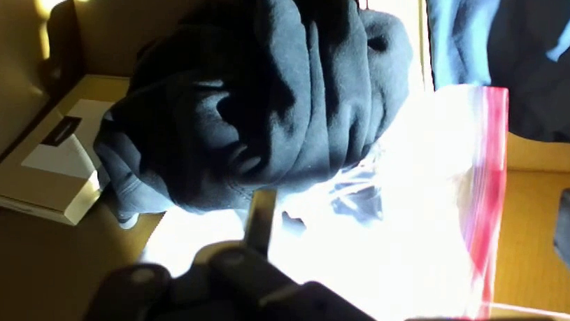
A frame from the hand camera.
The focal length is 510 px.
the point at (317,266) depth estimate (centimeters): 49.7
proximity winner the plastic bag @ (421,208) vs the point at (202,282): point at (202,282)
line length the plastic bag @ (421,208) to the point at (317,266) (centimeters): 13.9
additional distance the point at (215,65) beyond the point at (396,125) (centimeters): 7.2
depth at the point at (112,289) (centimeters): 10.7
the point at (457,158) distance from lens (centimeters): 37.4
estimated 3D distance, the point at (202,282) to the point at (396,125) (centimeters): 29.4
